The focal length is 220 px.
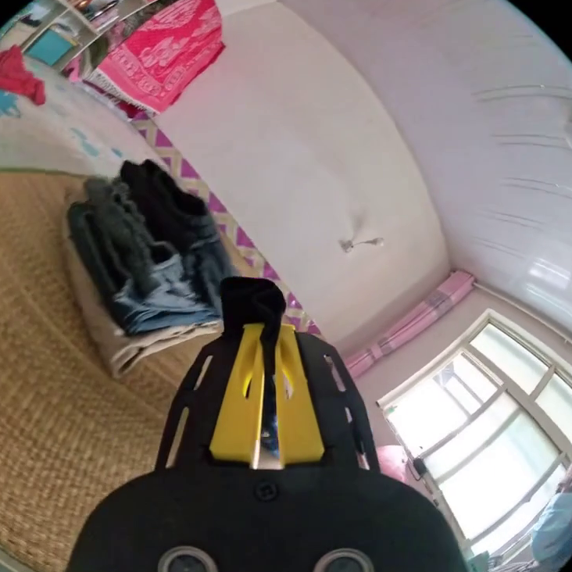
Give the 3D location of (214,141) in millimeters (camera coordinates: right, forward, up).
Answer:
(-791, 2219, 1700)

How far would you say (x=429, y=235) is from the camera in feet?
9.995

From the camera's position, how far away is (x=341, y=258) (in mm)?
2996

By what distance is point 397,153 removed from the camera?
2495 millimetres

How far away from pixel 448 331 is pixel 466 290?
0.834 m

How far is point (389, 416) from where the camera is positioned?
8.426ft

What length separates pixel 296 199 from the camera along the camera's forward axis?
262.8cm

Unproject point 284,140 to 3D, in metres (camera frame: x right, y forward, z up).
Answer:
(0.003, 2.325, 1.720)

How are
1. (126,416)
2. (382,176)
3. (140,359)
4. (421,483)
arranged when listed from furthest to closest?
(382,176) → (421,483) → (140,359) → (126,416)

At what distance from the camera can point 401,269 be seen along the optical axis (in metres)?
3.187

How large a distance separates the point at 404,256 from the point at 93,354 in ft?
11.810

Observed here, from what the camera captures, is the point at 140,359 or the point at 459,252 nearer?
the point at 140,359

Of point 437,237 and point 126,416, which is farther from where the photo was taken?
point 437,237

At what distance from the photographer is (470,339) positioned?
104.58 inches

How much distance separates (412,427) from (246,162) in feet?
12.991

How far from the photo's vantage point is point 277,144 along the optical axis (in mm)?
2335

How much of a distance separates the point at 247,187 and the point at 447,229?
3022 mm

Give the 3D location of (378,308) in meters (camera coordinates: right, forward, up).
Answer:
(1.496, 3.375, -0.320)

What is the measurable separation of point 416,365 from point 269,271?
252.8 cm

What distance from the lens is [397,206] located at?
2.812 m

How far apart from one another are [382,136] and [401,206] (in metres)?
0.991

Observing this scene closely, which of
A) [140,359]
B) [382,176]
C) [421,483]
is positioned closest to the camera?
[140,359]

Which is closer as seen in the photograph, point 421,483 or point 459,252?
point 421,483
